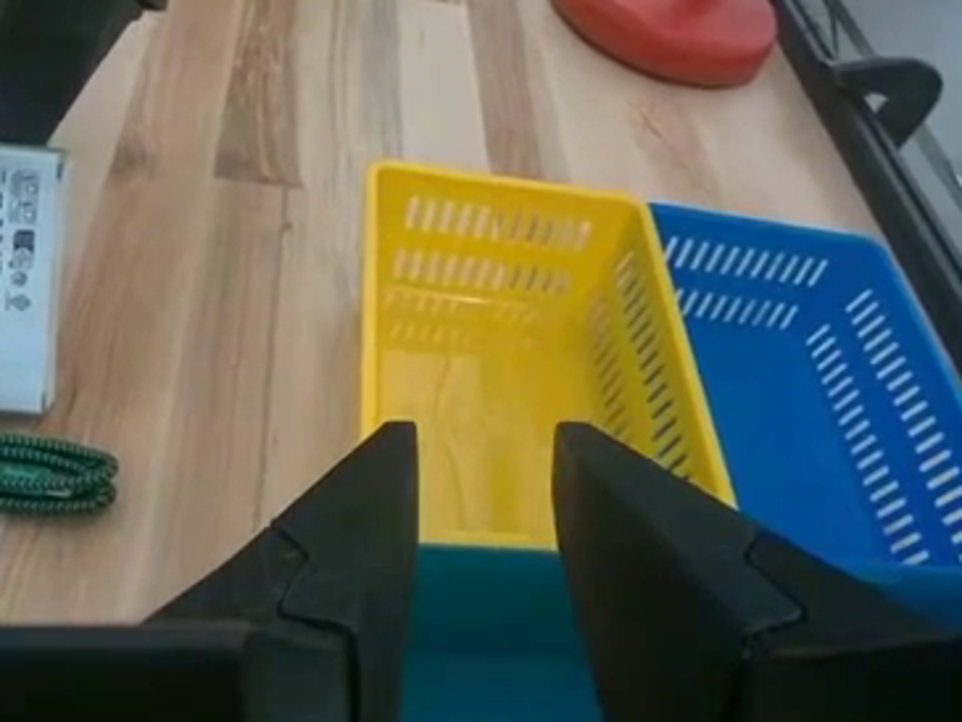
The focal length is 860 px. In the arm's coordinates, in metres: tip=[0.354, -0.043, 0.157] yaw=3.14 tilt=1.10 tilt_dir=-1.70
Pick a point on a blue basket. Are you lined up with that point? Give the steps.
Blue basket: pixel (868, 475)
Where the gripper would land, going straight down: below the image
Gap right in the image ≈ 0.220 m
Gap up in the image ≈ 0.117 m
Image right, in the arm's axes = (cos(yaw), sin(yaw)) = (cos(3.14), sin(3.14)) = (-1.000, 0.002)
Image up, in the arm's axes = (-sin(yaw), cos(yaw)) = (-0.002, -1.000)
Move = gap right × image right + gap up × image up = 0.220 × (-1.000, 0.002) + 0.117 × (-0.002, -1.000) = (-0.220, -0.117) m
Goal = tip + move = (0.354, -0.043) + (-0.220, -0.117) = (0.134, -0.160) m
Distance to move = √((-0.220)² + (-0.117)²) = 0.249 m
Lined up (within 0.02 m)? 0.249 ≥ 0.02, so no
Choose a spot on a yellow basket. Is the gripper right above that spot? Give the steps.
Yellow basket: pixel (523, 330)
Where the gripper would land, going straight down: below the image
Gap right in the image ≈ 0.082 m
Gap up in the image ≈ 0.173 m
Image right, in the arm's axes = (cos(yaw), sin(yaw)) = (cos(3.14), sin(3.14)) = (-1.000, 0.002)
Image up, in the arm's axes = (-sin(yaw), cos(yaw)) = (-0.002, -1.000)
Move = gap right × image right + gap up × image up = 0.082 × (-1.000, 0.002) + 0.173 × (-0.002, -1.000) = (-0.082, -0.173) m
Goal = tip + move = (0.354, -0.043) + (-0.082, -0.173) = (0.272, -0.216) m
Distance to move = √((-0.082)² + (-0.173)²) = 0.191 m
Lined up (within 0.02 m)? 0.191 ≥ 0.02, so no
